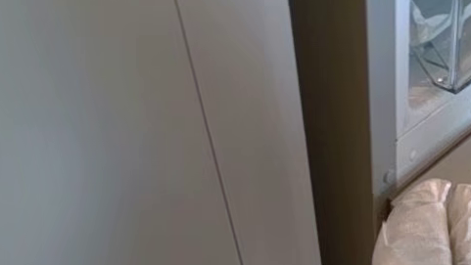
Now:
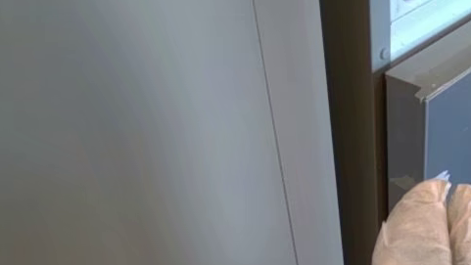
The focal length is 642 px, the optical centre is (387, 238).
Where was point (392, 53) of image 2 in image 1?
[398, 173]
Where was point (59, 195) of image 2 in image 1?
out of view
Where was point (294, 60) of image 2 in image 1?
[270, 205]
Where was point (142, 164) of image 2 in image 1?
out of view
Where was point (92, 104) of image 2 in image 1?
out of view
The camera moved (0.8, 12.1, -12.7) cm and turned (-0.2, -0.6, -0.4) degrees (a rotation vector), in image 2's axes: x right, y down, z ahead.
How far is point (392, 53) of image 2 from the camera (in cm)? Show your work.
Same point in image 1: (398, 173)
Lens distortion: small
Corrected for the turn = (398, 173) rotated by (0.2, 0.6, 0.4) degrees = (405, 171)
Shift in y = 171 - 53 = 118 px
Pixels from centre = 171 - 238 = -67 px
Depth = (focal length · move down - pixels from centre · move ahead) / shift = (642 · 12.1 - (-67) · (-12.7)) / 118 = (7768.2 - 850.9) / 118 = 6917.3 / 118 = 58.6 cm
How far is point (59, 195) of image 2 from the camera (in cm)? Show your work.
Same point in image 1: out of view, so can't triangulate
Depth ≈ 40.3 cm
